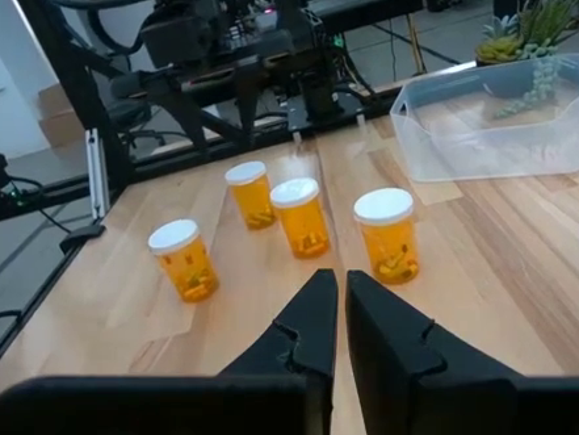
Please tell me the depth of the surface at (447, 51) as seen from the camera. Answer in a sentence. The surface at (447, 51) appears at a camera distance of 341.6 cm.
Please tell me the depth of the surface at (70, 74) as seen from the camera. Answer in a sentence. The camera sees the surface at (70, 74) at a depth of 66.4 cm.
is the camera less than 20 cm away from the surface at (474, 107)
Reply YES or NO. NO
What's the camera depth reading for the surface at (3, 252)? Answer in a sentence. The depth of the surface at (3, 252) is 239.4 cm.
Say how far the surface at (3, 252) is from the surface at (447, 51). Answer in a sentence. A string stretched from the surface at (3, 252) to the surface at (447, 51) would measure 341.4 cm.
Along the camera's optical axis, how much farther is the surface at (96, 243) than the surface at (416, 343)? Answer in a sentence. The additional distance from the camera to the surface at (96, 243), beyond the surface at (416, 343), is 51.0 cm.
